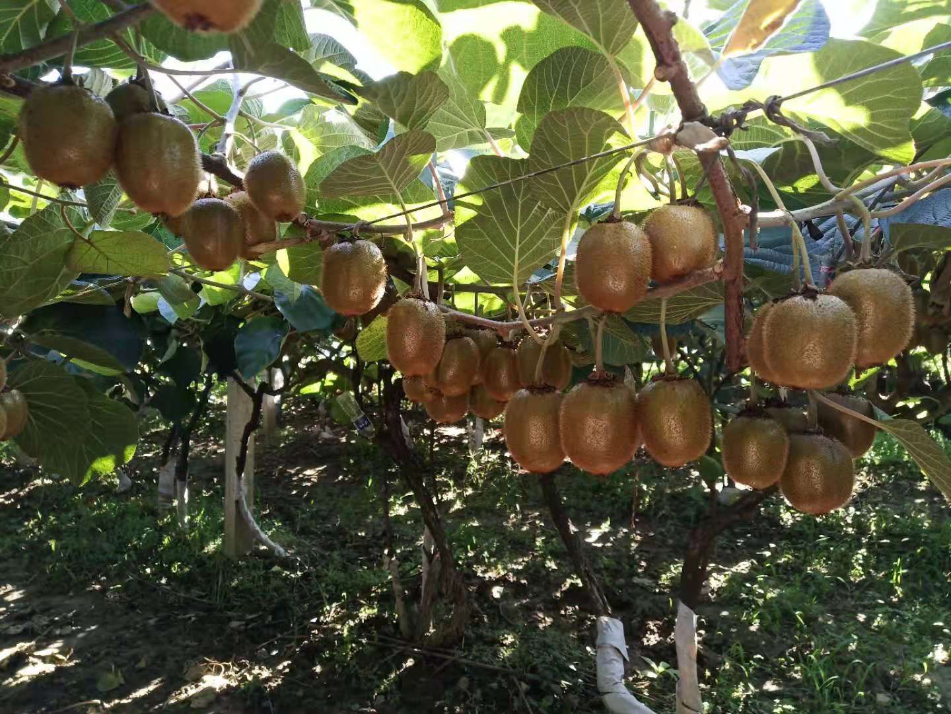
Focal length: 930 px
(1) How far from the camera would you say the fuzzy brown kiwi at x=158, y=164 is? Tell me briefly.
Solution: 57.0 cm, roughly.
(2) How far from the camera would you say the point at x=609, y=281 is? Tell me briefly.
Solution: 59.7 cm, roughly.
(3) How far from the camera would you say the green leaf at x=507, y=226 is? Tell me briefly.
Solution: 76.7 cm, roughly.
